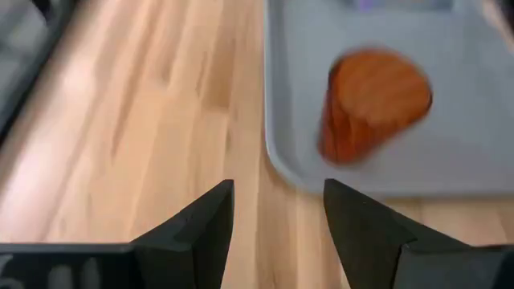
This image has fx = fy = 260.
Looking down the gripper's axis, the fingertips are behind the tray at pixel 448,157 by 7.9 inches.
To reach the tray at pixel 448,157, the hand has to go right.
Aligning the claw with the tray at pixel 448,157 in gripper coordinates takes 8.9 inches right and 2.6 inches down.
